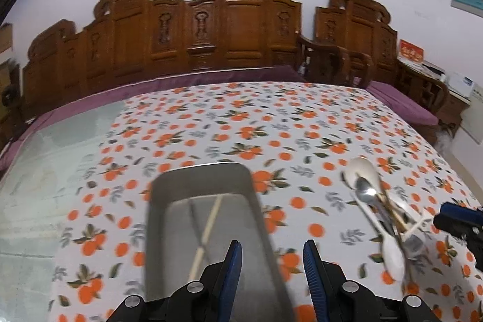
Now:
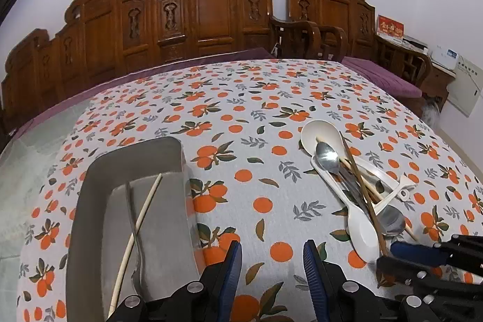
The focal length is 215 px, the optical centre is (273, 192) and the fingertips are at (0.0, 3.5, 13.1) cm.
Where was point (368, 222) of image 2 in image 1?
[398, 248]
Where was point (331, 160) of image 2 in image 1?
[370, 195]
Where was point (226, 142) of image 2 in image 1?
[278, 168]
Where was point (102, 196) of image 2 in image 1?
[161, 209]
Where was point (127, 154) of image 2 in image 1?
[195, 173]
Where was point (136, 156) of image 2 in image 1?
[201, 176]
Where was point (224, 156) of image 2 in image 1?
[278, 183]
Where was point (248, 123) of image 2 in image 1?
[295, 152]
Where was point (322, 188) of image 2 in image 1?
[362, 217]
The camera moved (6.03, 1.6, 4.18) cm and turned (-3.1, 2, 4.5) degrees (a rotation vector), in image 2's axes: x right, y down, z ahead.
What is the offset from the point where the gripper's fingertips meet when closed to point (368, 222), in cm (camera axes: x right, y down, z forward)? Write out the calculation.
Same point in image 1: (398, 248)
Lens distortion: too large to triangulate
Depth ≈ 20.7 cm
Right of the camera ≈ 9.9 cm
Down from the camera ≈ 3.1 cm
Offset = (right, down, depth) - fingertips = (9.9, 3.1, 20.7) - (0.0, 3.5, 13.1) = (9.9, -0.4, 7.6) cm
Would the fingertips close on that exact spot? no
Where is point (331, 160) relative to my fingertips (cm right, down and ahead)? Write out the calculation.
Same point in image 1: (370, 195)
Lens distortion: too large to triangulate
Depth ≈ 26.0 cm
Right of the camera ≈ 7.3 cm
Down from the camera ≈ -4.1 cm
Offset = (right, down, depth) - fingertips = (7.3, -4.1, 26.0) - (0.0, 3.5, 13.1) = (7.3, -7.6, 12.9) cm
Would the fingertips close on that exact spot? no
